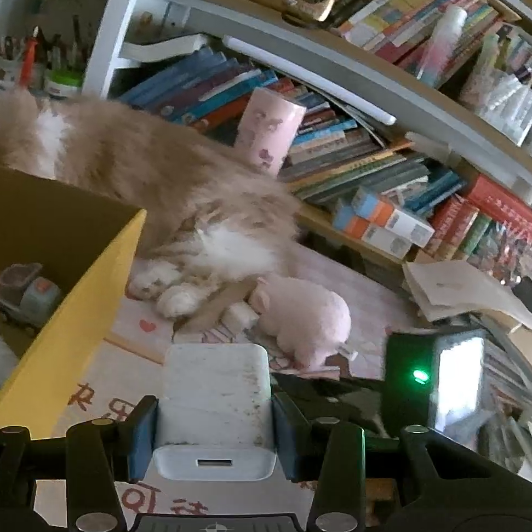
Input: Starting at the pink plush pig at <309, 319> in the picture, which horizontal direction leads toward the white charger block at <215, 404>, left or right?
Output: Left.
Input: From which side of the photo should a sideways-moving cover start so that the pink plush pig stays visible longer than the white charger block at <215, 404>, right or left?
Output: Left.
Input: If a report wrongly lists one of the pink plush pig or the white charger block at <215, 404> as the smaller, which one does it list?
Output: The pink plush pig.
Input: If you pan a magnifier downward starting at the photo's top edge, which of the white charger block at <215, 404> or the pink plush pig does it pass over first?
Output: The pink plush pig.
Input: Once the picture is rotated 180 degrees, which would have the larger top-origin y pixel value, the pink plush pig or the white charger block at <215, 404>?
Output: The pink plush pig.
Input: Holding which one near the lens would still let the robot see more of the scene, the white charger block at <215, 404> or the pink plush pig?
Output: The white charger block.
